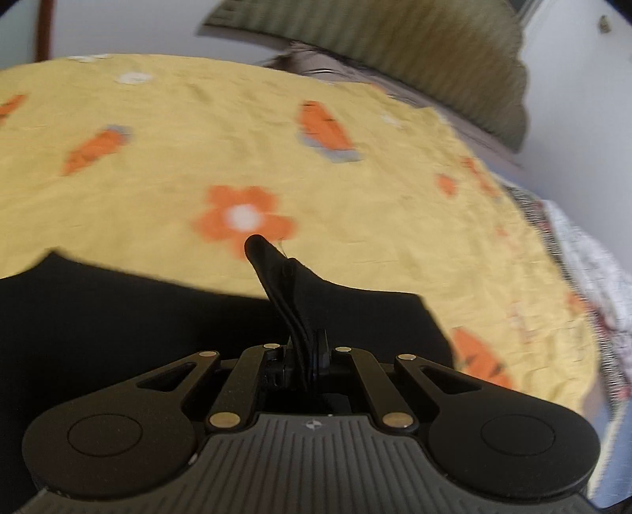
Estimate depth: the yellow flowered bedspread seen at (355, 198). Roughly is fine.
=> 0.36 m
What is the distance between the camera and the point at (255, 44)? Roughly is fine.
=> 0.96 m
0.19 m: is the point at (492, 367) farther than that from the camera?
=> yes
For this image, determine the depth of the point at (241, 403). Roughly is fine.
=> 0.07 m
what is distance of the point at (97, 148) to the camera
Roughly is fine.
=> 0.25 m
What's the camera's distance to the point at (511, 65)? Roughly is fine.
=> 1.09 m
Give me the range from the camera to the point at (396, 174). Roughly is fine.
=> 0.46 m
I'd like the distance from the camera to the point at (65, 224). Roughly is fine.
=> 0.19 m
